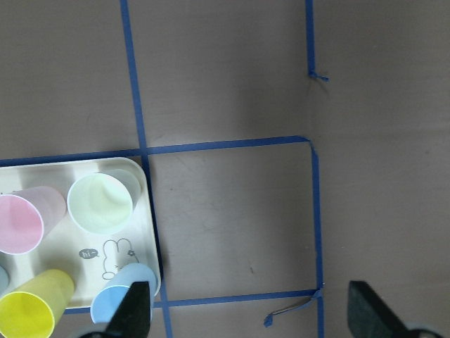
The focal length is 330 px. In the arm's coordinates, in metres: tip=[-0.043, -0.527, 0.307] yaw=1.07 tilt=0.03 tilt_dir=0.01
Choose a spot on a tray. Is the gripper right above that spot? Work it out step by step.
Tray: pixel (91, 257)
Going straight down, the gripper lands at: (234, 181)
Gap right in the image ≈ -0.213 m
Gap up in the image ≈ -0.112 m
Image right, in the arm's axes = (cos(yaw), sin(yaw)) = (cos(1.07), sin(1.07)) = (0.480, 0.877)
Image up, in the arm's axes = (-sin(yaw), cos(yaw)) = (-0.877, 0.480)
Move = gap right × image right + gap up × image up = -0.213 × (0.480, 0.877) + (-0.112) × (-0.877, 0.480) = (-0.004, -0.241) m
New position = tip + move = (-0.043, -0.527) + (-0.004, -0.241) = (-0.047, -0.768) m
Distance to move = √((-0.004)² + (-0.241)²) = 0.241 m
Lined up (within 0.02 m)? 0.241 ≥ 0.02, so no
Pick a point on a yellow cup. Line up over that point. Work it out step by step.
Yellow cup: pixel (31, 310)
Going straight down, the gripper lands at: (234, 181)
Gap right in the image ≈ -0.288 m
Gap up in the image ≈ -0.174 m
Image right, in the arm's axes = (cos(yaw), sin(yaw)) = (cos(1.07), sin(1.07)) = (0.480, 0.877)
Image up, in the arm's axes = (-sin(yaw), cos(yaw)) = (-0.877, 0.480)
Move = gap right × image right + gap up × image up = -0.288 × (0.480, 0.877) + (-0.174) × (-0.877, 0.480) = (0.014, -0.336) m
New position = tip + move = (-0.043, -0.527) + (0.014, -0.336) = (-0.029, -0.863) m
Distance to move = √(0.014² + (-0.336)²) = 0.336 m
Lined up before the move (within 0.02 m)? 0.336 ≥ 0.02, so no
